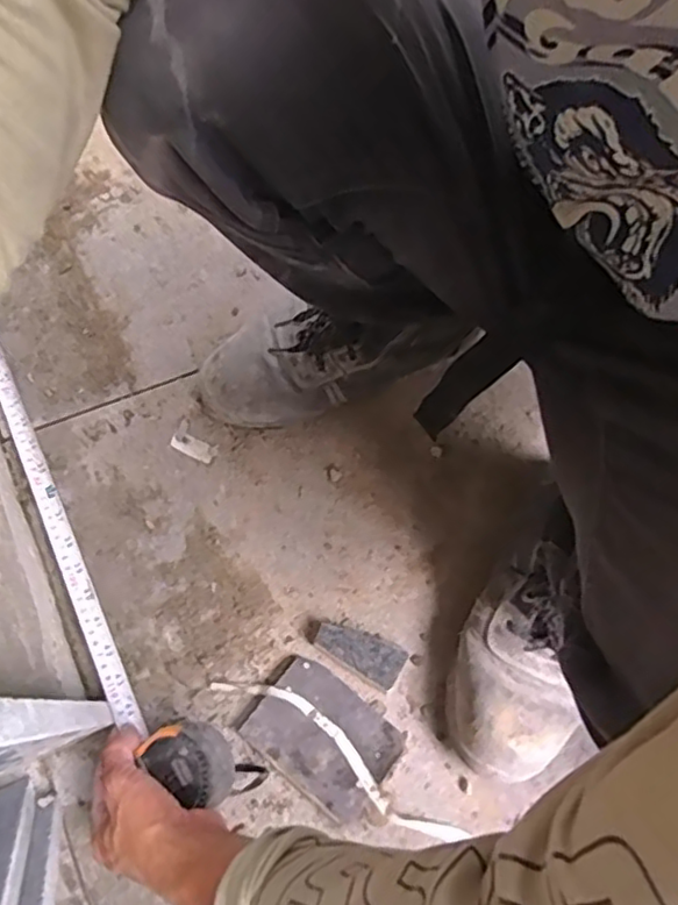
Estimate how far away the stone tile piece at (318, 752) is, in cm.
57.5
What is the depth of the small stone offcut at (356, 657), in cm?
59.8
